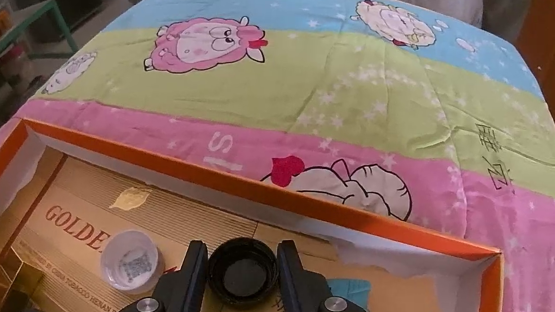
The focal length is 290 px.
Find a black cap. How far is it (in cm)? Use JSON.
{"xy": [243, 269], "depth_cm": 12.4}
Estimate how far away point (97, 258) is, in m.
0.137
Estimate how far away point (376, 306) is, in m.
0.107
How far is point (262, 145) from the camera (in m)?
0.171
